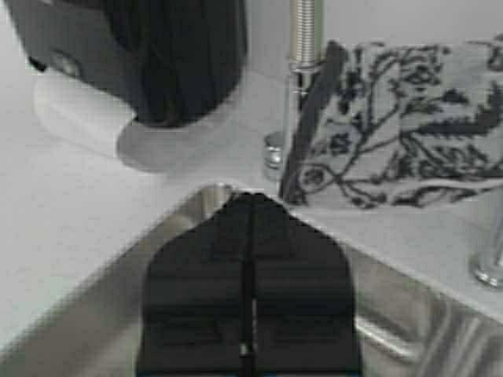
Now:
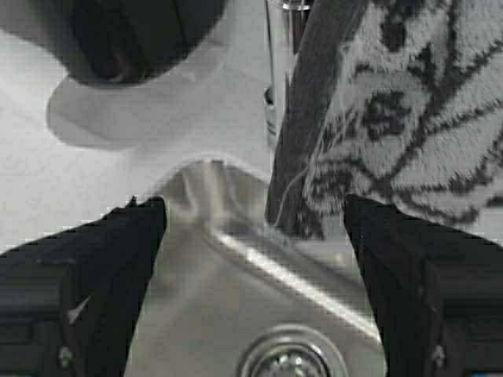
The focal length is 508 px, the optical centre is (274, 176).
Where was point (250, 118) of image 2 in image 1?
[249, 156]
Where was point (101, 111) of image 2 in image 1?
[142, 145]
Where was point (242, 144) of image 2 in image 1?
[243, 173]
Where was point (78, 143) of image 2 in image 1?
[125, 167]
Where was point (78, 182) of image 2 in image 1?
[125, 194]
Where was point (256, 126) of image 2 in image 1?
[254, 162]
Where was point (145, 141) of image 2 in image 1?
[173, 169]
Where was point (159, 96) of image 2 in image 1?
[183, 138]
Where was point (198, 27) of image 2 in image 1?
[221, 92]
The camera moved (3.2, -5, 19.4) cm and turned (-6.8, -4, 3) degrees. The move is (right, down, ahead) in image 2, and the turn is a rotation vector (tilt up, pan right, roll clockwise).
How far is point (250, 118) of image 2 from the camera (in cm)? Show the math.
Match in image 1: (249, 156)
Lens distortion: small
Corrected for the turn = (249, 156) rotated by (6.8, 4, -3) degrees = (282, 96)
Parallax in x = 282 - 250 = 32 px
Pixels from centre = 282 - 274 = 8 px
Depth = (focal length * move right - pixels from centre * move ahead) / parallax = (508 * 3.2 - 8 * 19.4) / 32 = (1625.6 - 155.2) / 32 = 1470.4 / 32 = 46.0 cm
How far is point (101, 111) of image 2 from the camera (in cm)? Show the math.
Match in image 1: (142, 145)
Lens distortion: small
Corrected for the turn = (142, 145) rotated by (6.8, 4, -3) degrees = (175, 91)
Parallax in x = 175 - 101 = 74 px
Pixels from centre = 175 - 274 = -99 px
Depth = (focal length * move right - pixels from centre * move ahead) / parallax = (508 * 3.2 - (-99) * 19.4) / 74 = (1625.6 - (-1920.6)) / 74 = 3546.2 / 74 = 47.9 cm
